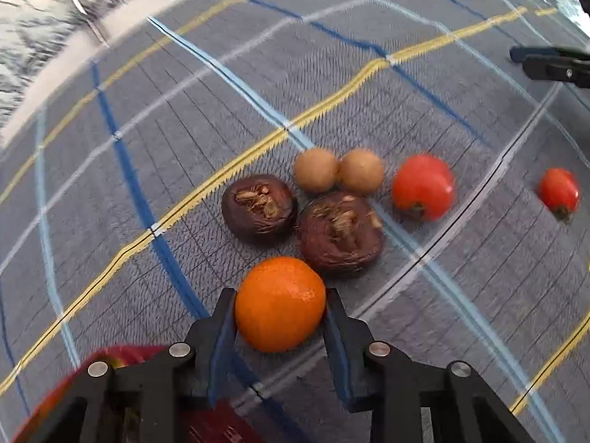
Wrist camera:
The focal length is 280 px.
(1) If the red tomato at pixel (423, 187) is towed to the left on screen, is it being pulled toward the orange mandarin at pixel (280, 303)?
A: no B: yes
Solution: B: yes
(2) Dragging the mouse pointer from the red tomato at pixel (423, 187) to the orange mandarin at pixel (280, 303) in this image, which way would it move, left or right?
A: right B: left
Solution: B: left
